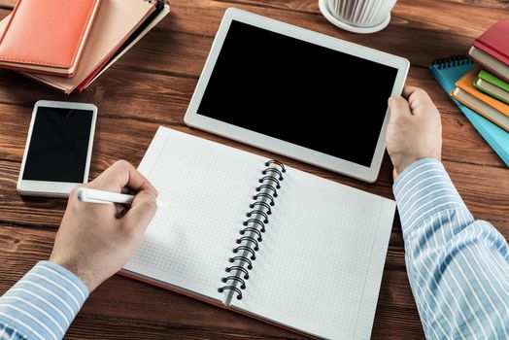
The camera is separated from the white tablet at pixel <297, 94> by 101.6 centimetres.
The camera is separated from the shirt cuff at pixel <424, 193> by 94.6 centimetres.
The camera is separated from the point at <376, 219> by 96.4 centimetres.
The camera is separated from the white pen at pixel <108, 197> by 85.5 centimetres.
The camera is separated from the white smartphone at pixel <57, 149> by 96.0 centimetres.
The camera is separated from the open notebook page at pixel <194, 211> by 94.5 centimetres.
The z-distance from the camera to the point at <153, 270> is 90.4 centimetres.
